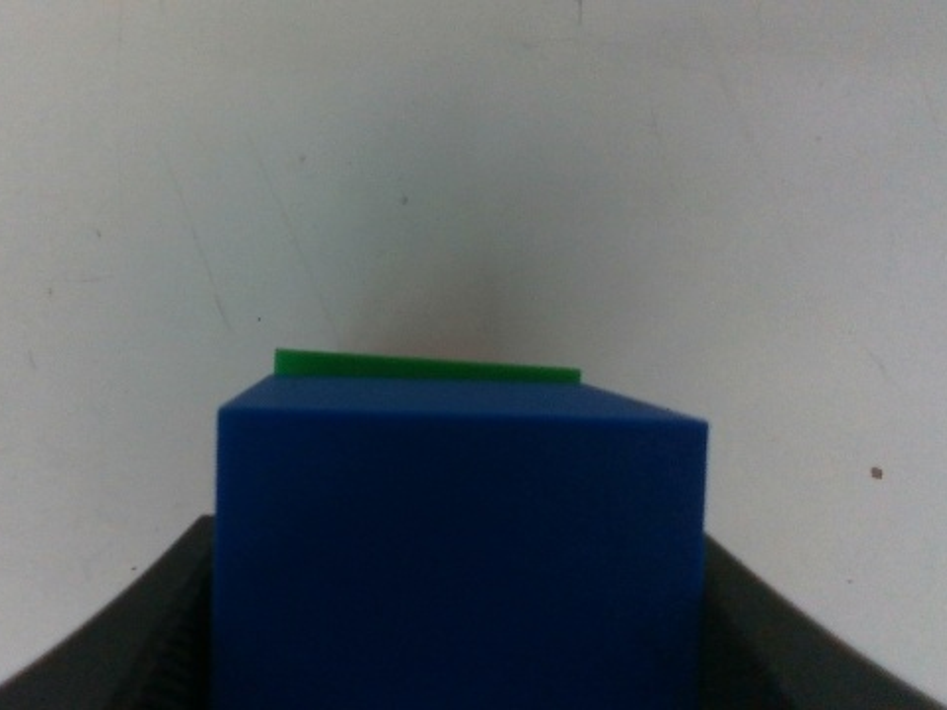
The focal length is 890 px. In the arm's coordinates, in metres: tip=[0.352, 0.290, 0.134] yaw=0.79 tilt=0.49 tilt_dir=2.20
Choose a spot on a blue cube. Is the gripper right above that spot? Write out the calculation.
Blue cube: at (458, 563)
Spot straight below the gripper: (424, 600)
Gap right in the picture ≈ 0.002 m
Gap up in the picture ≈ 0.006 m
Picture right, in the arm's axes = (cos(yaw), sin(yaw)) = (cos(0.79), sin(0.79)) = (0.704, 0.710)
Picture up, in the arm's axes = (-sin(yaw), cos(yaw)) = (-0.710, 0.704)
Move = gap right · picture right + gap up · picture up = 0.002 · (0.704, 0.710) + 0.006 · (-0.710, 0.704) = (-0.003, 0.006) m
Target = tip + move = (0.352, 0.290) + (-0.003, 0.006) = (0.349, 0.296) m
Distance to move = √((-0.003)² + 0.006²) = 0.007 m
Lined up (within 0.02 m)? 0.007 < 0.02, so yes
